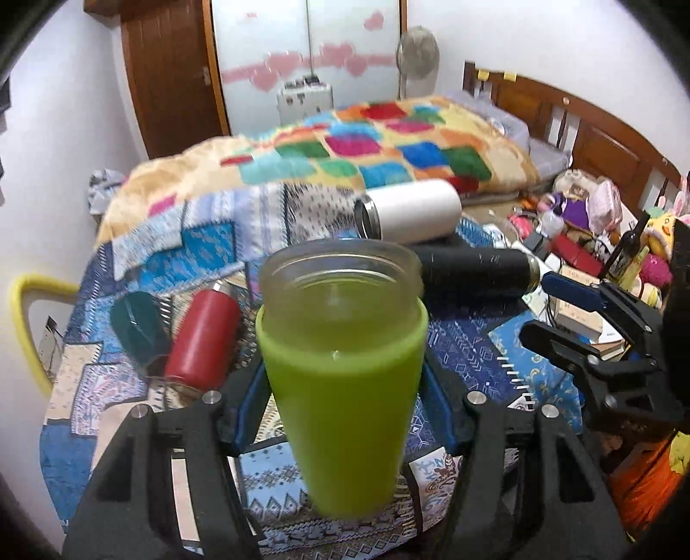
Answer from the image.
1. the depth at the green cup at pixel (342, 387)? No need to be exact.
74 mm
2. How much further away from here is point (521, 208) than the white cup at pixel (411, 209)? No need to be exact.
445 mm
3. Which is nearer in depth, point (394, 342) or point (427, 264)?
Point (394, 342)
4. Please report the distance between the lens and point (406, 107). No need to be exact.
960 mm
5. Point (405, 402) closer than 200 mm to the lens? Answer yes or no.
Yes
6. For this photo, is point (462, 257) or point (183, 229) closer to the camera?
Point (462, 257)
7. Measure the white cup at pixel (411, 209) to the green cup at pixel (342, 387), straight line. No need to be exact.
281 mm
8. What's the length of the vector from point (427, 264) to point (462, 257)? No need to be exact.
42 mm
